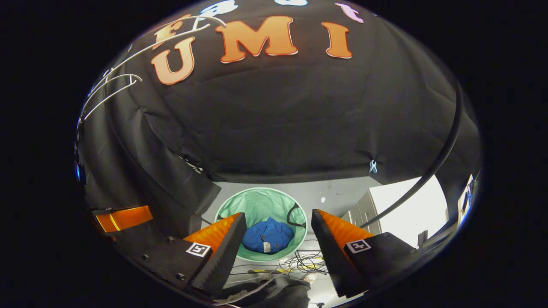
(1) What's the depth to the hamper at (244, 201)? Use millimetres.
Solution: 666 millimetres
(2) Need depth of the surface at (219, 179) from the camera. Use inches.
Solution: 49.8 inches
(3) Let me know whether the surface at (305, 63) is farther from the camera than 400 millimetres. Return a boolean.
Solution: true
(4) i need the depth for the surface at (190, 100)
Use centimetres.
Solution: 61.1 centimetres
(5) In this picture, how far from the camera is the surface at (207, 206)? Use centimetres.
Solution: 110.8 centimetres
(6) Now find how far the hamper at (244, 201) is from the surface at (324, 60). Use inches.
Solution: 35.7 inches
